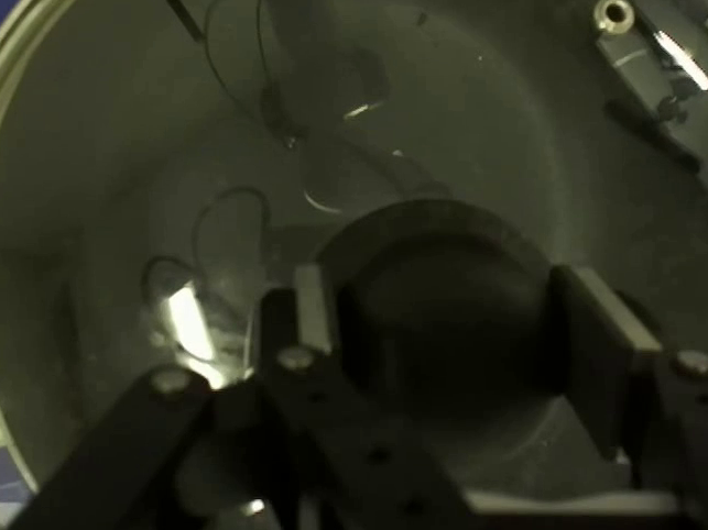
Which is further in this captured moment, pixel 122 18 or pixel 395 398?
pixel 122 18

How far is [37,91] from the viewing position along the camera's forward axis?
7.58 inches

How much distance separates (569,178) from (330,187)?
0.061 meters

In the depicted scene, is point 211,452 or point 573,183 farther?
point 573,183

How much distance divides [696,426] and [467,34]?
12.6cm

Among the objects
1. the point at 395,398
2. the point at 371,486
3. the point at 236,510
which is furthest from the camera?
the point at 395,398

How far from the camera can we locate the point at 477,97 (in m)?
0.208

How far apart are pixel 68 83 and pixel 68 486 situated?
0.422 feet

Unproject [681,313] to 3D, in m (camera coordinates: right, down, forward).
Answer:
(0.082, 0.012, 0.211)

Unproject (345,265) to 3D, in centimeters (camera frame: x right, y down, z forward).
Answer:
(-0.2, 0.0, 16.1)

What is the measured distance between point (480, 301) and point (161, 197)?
0.308ft

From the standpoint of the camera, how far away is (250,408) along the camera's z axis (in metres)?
0.121

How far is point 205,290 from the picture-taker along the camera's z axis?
0.209m

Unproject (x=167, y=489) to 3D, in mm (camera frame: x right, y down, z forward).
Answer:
(-23, 28, 100)

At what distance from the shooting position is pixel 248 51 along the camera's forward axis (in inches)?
8.05

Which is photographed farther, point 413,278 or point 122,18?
point 122,18

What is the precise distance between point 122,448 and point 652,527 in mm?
65

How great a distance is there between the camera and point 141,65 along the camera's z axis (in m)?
0.201

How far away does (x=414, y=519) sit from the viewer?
0.088 m

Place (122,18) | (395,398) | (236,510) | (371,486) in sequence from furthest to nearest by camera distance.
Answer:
(122,18) → (395,398) → (236,510) → (371,486)

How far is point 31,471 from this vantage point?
0.664ft

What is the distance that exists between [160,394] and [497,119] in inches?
5.05

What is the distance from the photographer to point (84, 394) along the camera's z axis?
0.207 metres
